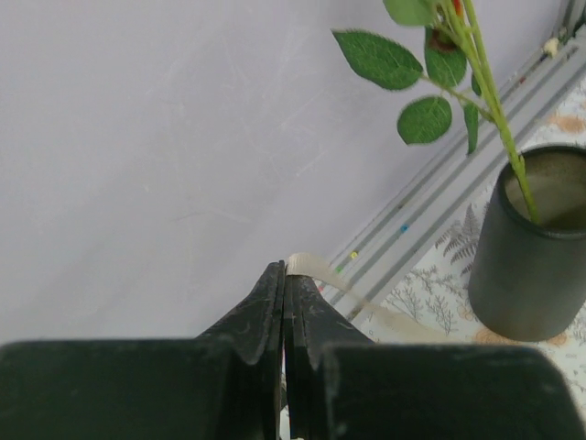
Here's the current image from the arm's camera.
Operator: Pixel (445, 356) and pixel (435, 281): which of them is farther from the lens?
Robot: pixel (435, 281)
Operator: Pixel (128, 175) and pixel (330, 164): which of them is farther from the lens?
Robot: pixel (330, 164)
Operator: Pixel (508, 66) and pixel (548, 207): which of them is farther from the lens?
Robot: pixel (508, 66)
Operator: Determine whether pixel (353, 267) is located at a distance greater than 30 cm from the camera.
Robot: yes
